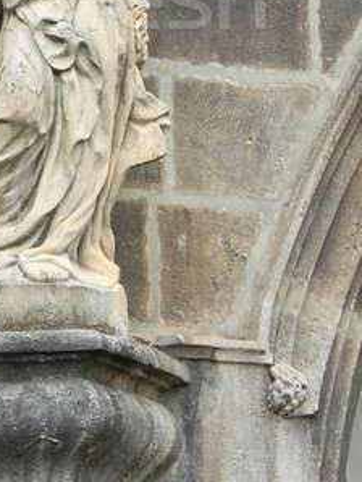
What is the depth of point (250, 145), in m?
12.55
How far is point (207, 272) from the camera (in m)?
12.34
